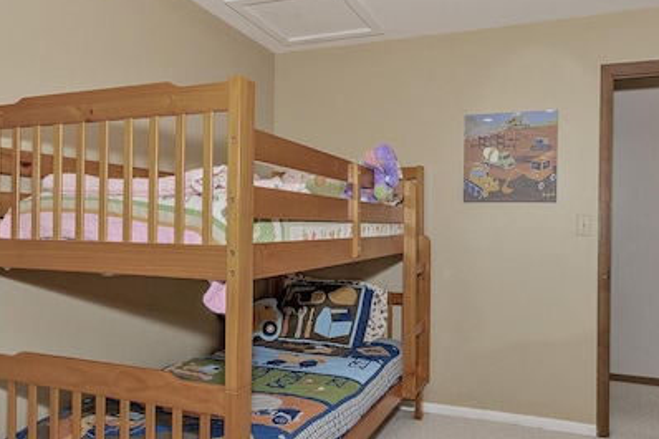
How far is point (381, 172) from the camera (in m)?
2.410
